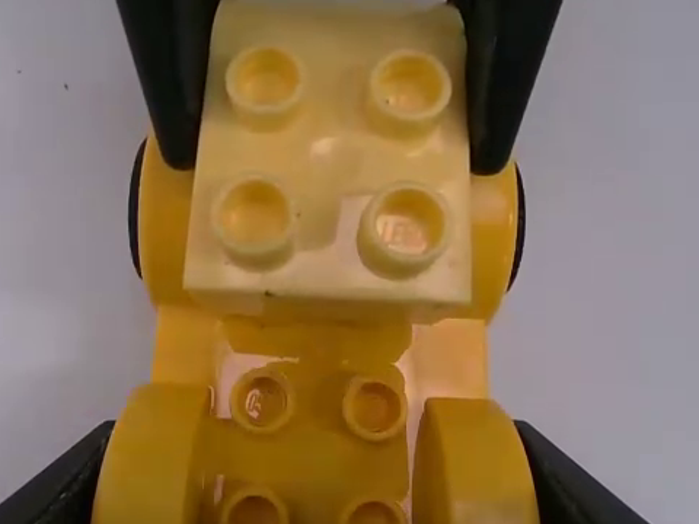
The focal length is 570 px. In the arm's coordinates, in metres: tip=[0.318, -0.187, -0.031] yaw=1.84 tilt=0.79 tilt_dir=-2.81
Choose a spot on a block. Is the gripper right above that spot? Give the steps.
Block: pixel (329, 211)
Going straight down, the gripper lands at: (307, 455)
Gap right in the picture ≈ 0.006 m
Gap up in the picture ≈ 0.028 m
Picture right, in the arm's axes = (cos(yaw), sin(yaw)) = (cos(1.84), sin(1.84)) = (-0.266, 0.964)
Picture up, in the arm's axes = (-sin(yaw), cos(yaw)) = (-0.964, -0.266)
Move = gap right × picture right + gap up × picture up = 0.006 × (-0.266, 0.964) + 0.028 × (-0.964, -0.266) = (-0.029, -0.002) m
New position = tip + move = (0.318, -0.187) + (-0.029, -0.002) = (0.289, -0.189) m
Distance to move = √((-0.029)² + (-0.002)²) = 0.029 m
Lined up (within 0.02 m)? 0.029 ≥ 0.02, so no
